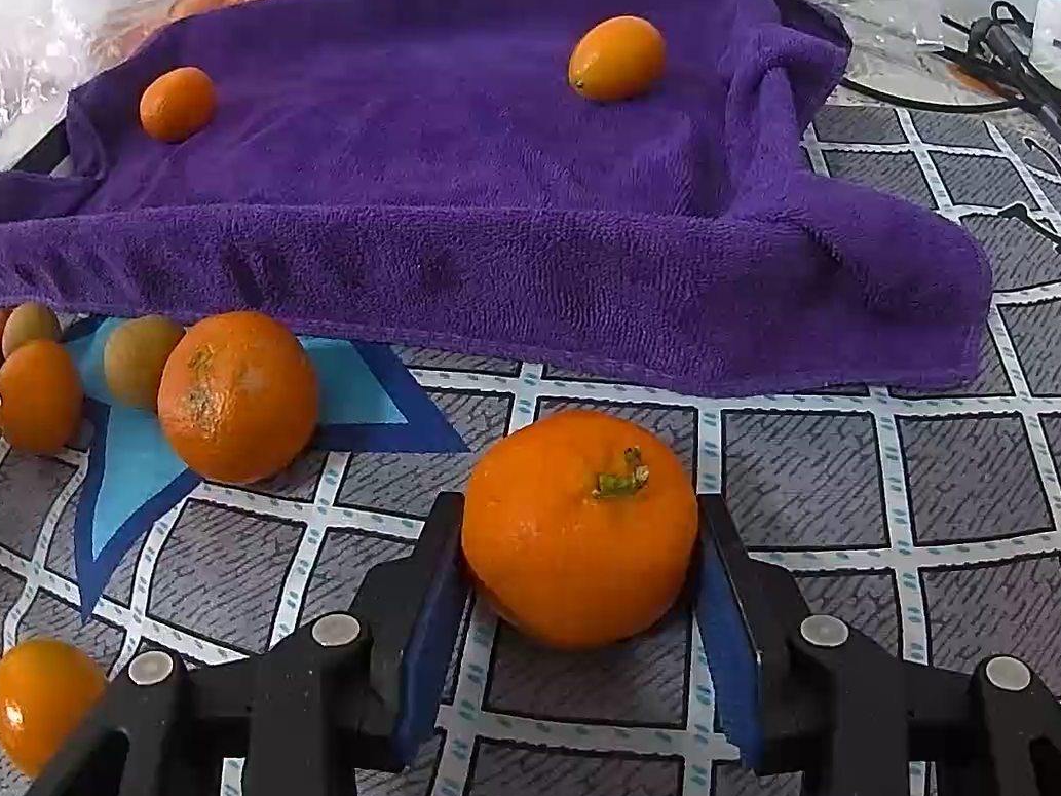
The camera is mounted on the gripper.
In the image, does the smooth oval orange fruit near (x=238, y=380) appear up or down from the smaller oval orange fruit near (x=176, y=107)?
a) up
b) down
b) down
From the camera's point of view, does the smooth oval orange fruit near (x=238, y=380) need to move closer or farther to get to the purple towel near (x=399, y=167)?
a) farther
b) closer
a) farther
The smooth oval orange fruit near (x=238, y=380) is the target. Which way does the tangerine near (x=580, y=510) have to move in the image to reach it, right or left?
a) right
b) left
b) left
Given that the purple towel near (x=399, y=167) won't move, must the smaller oval orange fruit near (x=176, y=107) go left or right to reach it?
a) right
b) left
a) right
To get to the smaller oval orange fruit near (x=176, y=107), does the tangerine need to travel up or down in the frame?
a) up
b) down
a) up
